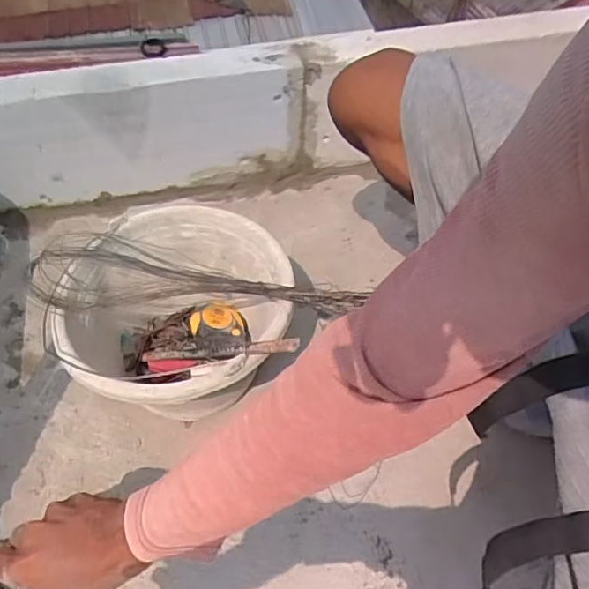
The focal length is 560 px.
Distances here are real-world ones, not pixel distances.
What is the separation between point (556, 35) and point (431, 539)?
0.755 m

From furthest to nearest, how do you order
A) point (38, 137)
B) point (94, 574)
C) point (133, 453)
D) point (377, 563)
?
point (38, 137), point (133, 453), point (377, 563), point (94, 574)

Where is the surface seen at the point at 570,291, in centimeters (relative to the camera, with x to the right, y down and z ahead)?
(12.6, -0.2, 26.5)

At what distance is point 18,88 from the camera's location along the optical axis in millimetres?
726

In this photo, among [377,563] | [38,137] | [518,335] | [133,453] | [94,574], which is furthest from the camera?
[38,137]

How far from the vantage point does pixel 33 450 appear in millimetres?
639

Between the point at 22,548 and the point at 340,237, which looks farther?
the point at 340,237

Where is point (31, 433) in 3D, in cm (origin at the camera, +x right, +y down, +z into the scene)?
(-31.1, 16.3, 65.1)

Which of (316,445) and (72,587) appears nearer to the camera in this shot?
(316,445)

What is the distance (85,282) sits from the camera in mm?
615

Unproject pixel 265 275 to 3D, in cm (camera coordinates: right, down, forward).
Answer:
(-3.4, -2.3, 64.7)

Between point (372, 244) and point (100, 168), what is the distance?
1.417 ft

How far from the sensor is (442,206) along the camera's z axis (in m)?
0.494

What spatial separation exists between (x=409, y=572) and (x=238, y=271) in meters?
0.369

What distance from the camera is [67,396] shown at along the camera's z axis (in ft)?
2.236

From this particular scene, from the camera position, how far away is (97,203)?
2.883 feet

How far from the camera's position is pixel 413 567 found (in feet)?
1.873

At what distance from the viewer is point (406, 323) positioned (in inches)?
12.52

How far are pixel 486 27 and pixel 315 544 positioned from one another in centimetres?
78.1

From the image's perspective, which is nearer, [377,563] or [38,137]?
[377,563]

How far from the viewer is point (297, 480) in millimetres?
394

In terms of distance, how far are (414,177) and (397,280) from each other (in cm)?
21.3

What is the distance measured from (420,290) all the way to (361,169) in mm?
681
